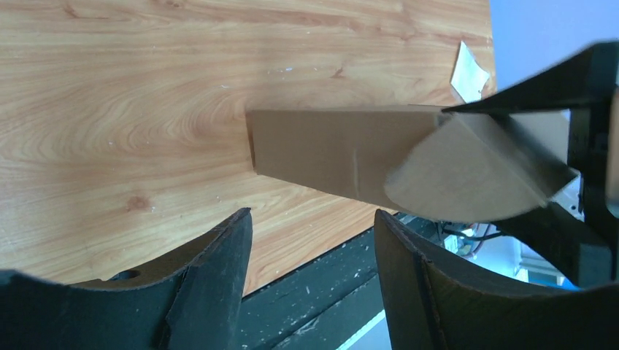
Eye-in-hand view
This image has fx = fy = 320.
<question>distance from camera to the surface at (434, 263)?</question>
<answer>Around 8.6cm.</answer>
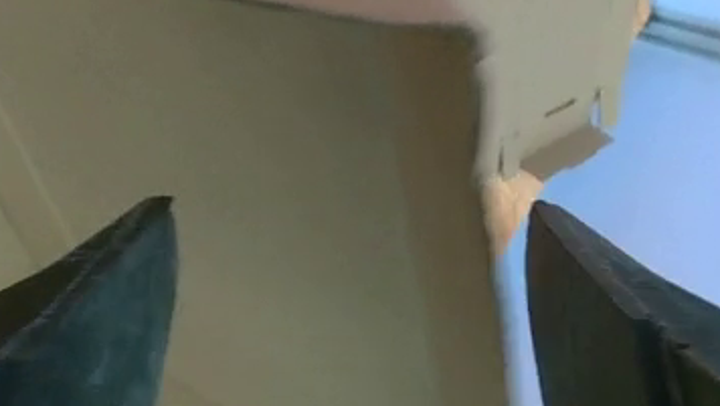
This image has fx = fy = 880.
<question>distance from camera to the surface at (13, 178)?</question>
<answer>Around 36.5cm.</answer>
